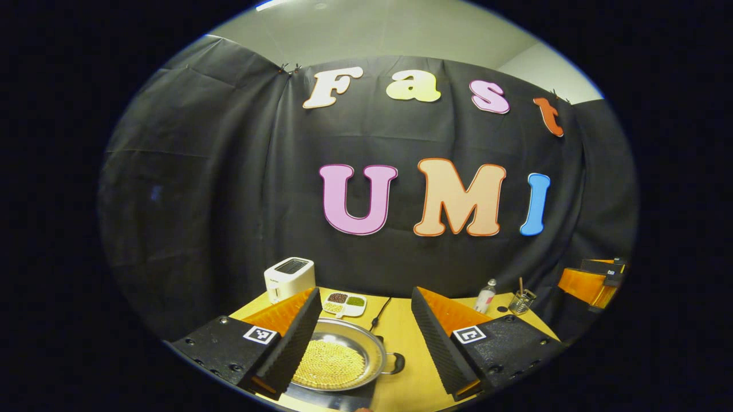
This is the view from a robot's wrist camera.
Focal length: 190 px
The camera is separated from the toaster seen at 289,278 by 50.1cm.
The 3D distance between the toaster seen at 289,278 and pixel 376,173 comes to 50.3cm.
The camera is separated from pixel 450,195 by 58.3cm.
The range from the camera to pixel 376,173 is 64.0cm.
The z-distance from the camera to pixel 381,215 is 64.6cm.
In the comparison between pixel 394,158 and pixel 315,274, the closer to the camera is pixel 394,158.
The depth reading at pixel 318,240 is 71.3cm.
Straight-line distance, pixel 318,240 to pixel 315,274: 18.0cm.
